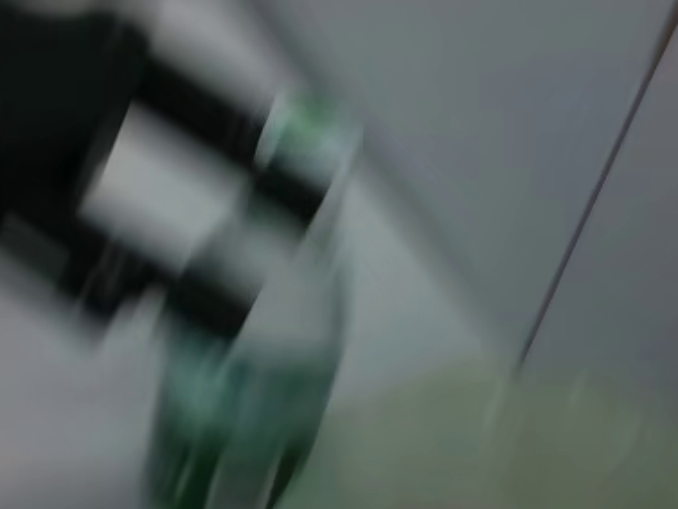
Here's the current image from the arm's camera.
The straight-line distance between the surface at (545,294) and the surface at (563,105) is 9.0 cm.
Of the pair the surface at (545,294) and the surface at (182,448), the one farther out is the surface at (545,294).
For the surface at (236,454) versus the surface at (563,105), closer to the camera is the surface at (236,454).
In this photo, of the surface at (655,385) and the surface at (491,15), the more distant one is the surface at (491,15).
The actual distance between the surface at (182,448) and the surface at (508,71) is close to 26.6 cm.
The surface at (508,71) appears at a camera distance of 53.0 cm.
